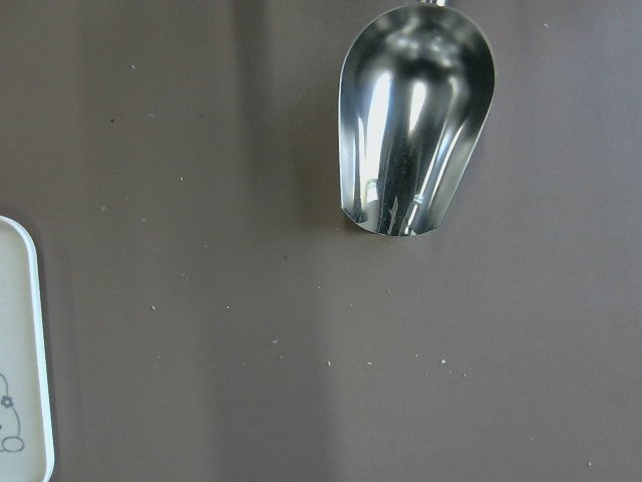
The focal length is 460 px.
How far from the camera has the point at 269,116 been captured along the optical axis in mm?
340

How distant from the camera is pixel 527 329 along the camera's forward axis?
0.323 m

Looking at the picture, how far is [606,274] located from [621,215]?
0.042 metres

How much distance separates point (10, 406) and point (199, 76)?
0.959ft

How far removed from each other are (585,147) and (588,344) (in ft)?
0.447

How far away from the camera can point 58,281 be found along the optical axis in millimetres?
356

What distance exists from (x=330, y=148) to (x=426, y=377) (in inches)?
6.99

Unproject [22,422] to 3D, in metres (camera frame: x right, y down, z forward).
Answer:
(-0.231, 0.141, 0.356)

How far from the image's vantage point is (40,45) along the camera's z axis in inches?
14.07

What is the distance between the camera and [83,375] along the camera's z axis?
35.4 centimetres

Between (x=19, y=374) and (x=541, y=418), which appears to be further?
(x=19, y=374)

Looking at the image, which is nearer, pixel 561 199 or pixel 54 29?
pixel 561 199

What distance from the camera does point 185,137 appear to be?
1.136 feet

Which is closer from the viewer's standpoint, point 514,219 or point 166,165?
point 514,219

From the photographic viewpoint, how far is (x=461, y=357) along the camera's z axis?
32.7 centimetres

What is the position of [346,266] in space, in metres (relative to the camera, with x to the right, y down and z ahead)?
(0.018, 0.020, 0.335)

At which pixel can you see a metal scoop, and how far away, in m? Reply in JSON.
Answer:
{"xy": [416, 114], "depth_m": 0.305}

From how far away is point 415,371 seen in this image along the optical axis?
0.330m
